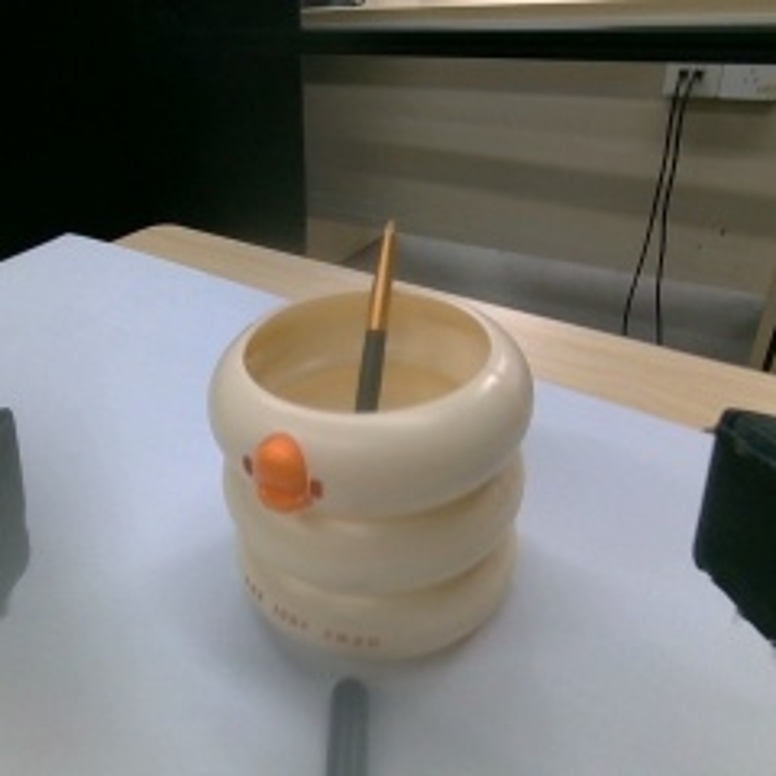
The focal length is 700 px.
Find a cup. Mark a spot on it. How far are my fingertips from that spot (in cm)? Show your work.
Where the fingertips would meet: pixel (352, 426), depth ≈ 11.2 cm
Cup: pixel (373, 476), depth ≈ 18.8 cm
Ahead = object depth − fingertip depth = 18.8 − 11.2 = 7.6 cm
Right of the fingertips ≈ 1.2 cm
Down from the fingertips ≈ 1.8 cm
Straight-line distance = √(ahead² + right² + down²) = √(7.6² + 1.2² + 1.8²) = 7.9 cm
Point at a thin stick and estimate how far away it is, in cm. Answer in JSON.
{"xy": [379, 318], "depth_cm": 23.7}
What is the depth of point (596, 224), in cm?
138.1
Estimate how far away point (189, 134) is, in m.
1.116
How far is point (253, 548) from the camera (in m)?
0.237
